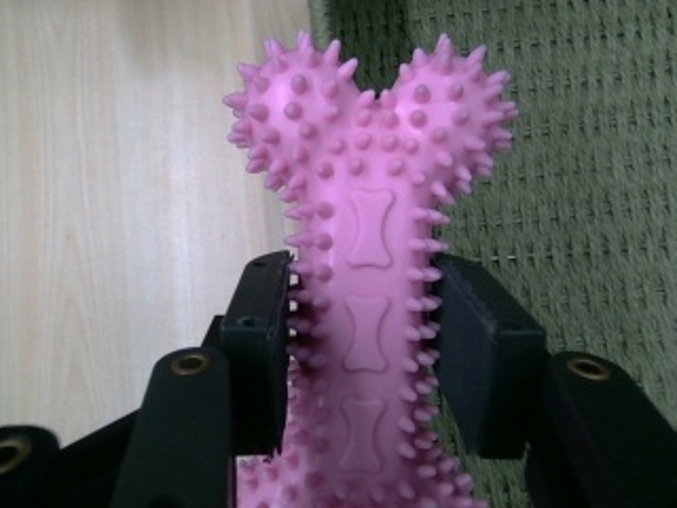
I need to know which of the pink spiked bone toy at <369, 212> and the point at <610, 212> is farther from the camera.
Answer:
the point at <610, 212>
Need depth of the surface at <13, 53> from the camera. [centimetres]
Answer:
30.9cm
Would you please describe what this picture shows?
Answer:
A pink, bone-shaped toy covered in small spikes is between the black jaws of a gripper, with a pale wood-look surface on the left and a green woven textile on the right.
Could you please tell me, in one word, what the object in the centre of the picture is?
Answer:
Toy
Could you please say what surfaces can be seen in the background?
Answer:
There is a light wood-grain surface on the left and a green woven textile on the right.
Which is at less depth: the surface at <553, 265> or the surface at <324, 333>?
Answer:
the surface at <324, 333>
